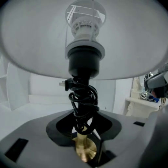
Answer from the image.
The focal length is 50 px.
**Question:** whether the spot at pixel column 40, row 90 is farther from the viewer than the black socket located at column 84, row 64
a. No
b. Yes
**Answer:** b

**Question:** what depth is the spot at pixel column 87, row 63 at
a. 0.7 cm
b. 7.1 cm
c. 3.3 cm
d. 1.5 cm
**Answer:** b

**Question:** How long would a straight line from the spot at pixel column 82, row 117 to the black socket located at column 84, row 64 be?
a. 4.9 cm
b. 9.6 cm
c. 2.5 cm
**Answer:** b

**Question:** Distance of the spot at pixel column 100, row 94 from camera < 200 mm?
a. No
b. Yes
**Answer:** a

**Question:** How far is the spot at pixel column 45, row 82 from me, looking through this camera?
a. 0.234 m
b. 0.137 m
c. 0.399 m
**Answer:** c

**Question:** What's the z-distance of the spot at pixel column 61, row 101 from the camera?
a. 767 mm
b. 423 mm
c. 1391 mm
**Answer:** b

